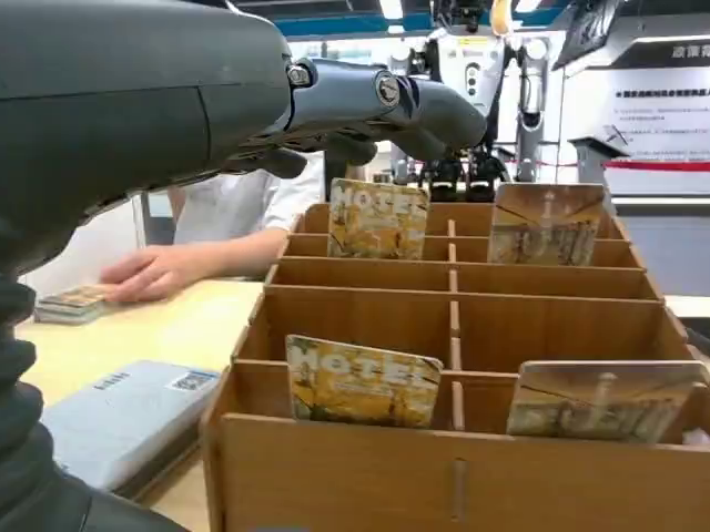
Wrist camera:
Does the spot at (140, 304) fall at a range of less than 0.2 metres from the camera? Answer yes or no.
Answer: no
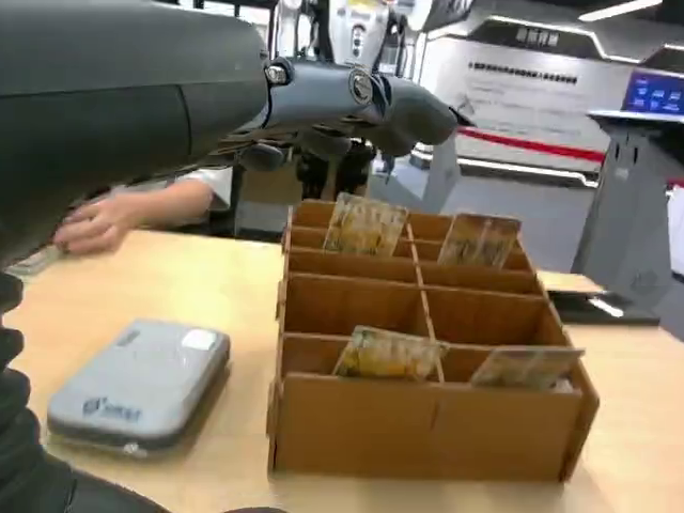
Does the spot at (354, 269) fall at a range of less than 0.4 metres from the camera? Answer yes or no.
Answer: yes
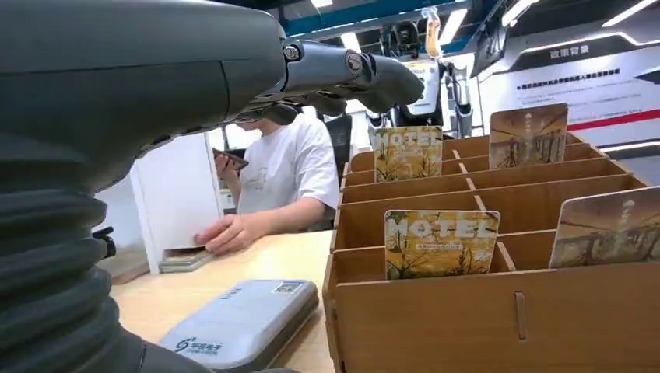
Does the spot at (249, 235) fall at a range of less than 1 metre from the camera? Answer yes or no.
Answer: yes
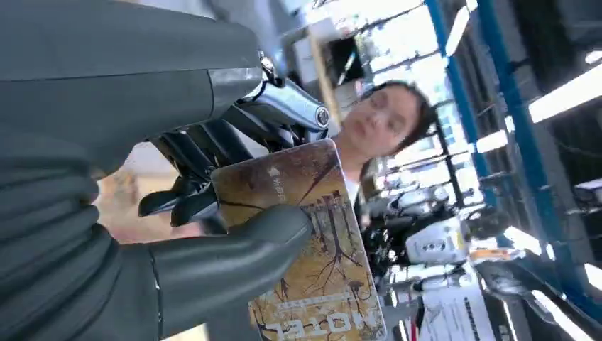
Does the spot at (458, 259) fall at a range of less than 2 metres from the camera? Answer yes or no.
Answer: yes
